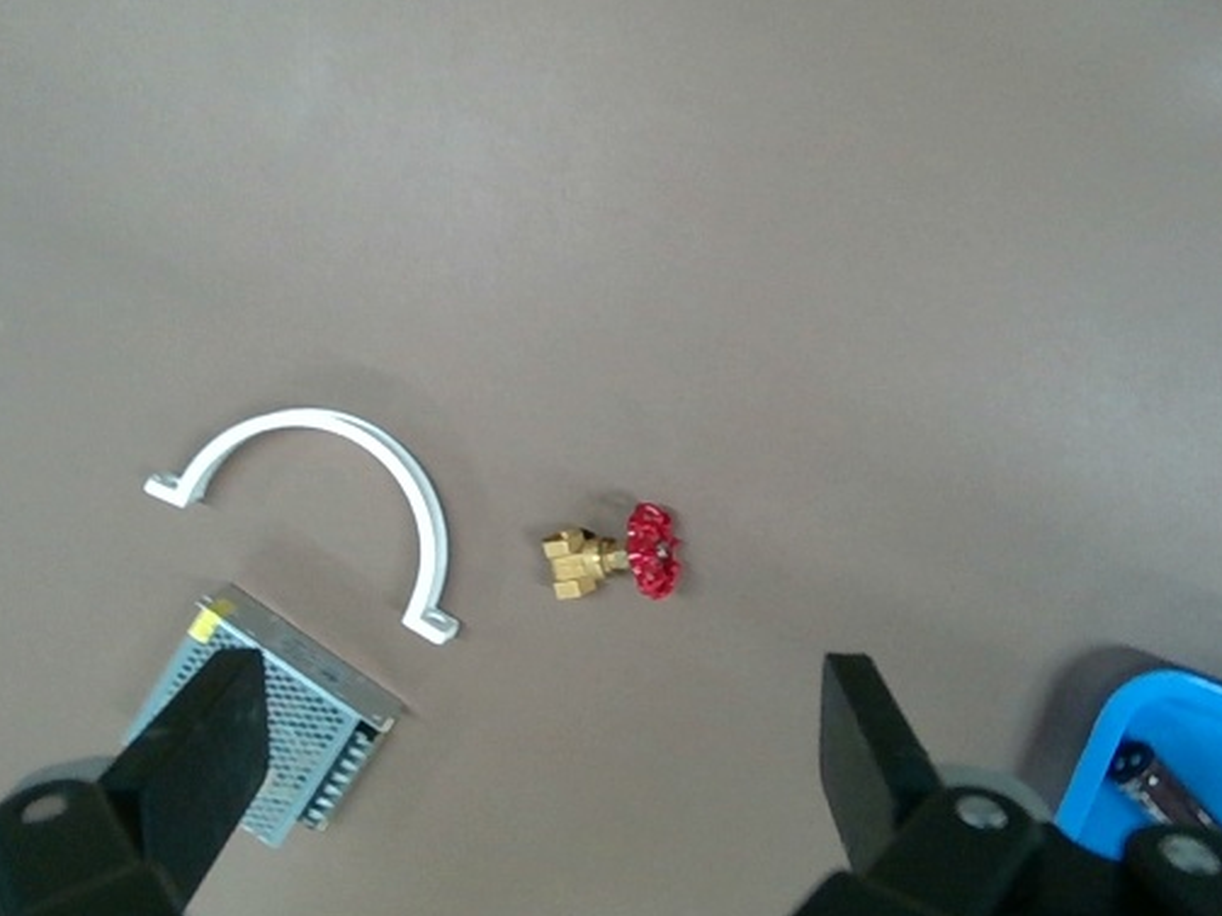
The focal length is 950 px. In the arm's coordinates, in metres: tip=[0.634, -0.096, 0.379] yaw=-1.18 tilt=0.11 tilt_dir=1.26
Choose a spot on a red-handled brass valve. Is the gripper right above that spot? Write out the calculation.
Red-handled brass valve: pixel (581, 557)
Where the gripper would land: (641, 442)
Offset right in the image ≈ -0.033 m
Offset up in the image ≈ -0.062 m
Image right, in the arm's axes = (cos(yaw), sin(yaw)) = (cos(-1.18), sin(-1.18)) = (0.381, -0.925)
Image up, in the arm's axes = (-sin(yaw), cos(yaw)) = (0.925, 0.381)
Move = offset right * image right + offset up * image up = -0.033 * (0.381, -0.925) + (-0.062) * (0.925, 0.381) = (-0.070, 0.007) m
Goal = tip + move = (0.634, -0.096) + (-0.070, 0.007) = (0.564, -0.089) m
Distance to move = sqrt((-0.070)^2 + 0.007^2) = 0.070 m
Lined up (within 0.02 m)? 0.070 >= 0.02, so no
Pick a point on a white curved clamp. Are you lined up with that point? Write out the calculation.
White curved clamp: pixel (183, 489)
Where the gripper would land: (641, 442)
Offset right in the image ≈ -0.266 m
Offset up in the image ≈ -0.023 m
Image right, in the arm's axes = (cos(yaw), sin(yaw)) = (cos(-1.18), sin(-1.18)) = (0.381, -0.925)
Image up, in the arm's axes = (-sin(yaw), cos(yaw)) = (0.925, 0.381)
Move = offset right * image right + offset up * image up = -0.266 * (0.381, -0.925) + (-0.023) * (0.925, 0.381) = (-0.123, 0.237) m
Goal = tip + move = (0.634, -0.096) + (-0.123, 0.237) = (0.511, 0.141) m
Distance to move = sqrt((-0.123)^2 + 0.237^2) = 0.267 m
Lined up (within 0.02 m)? 0.267 >= 0.02, so no
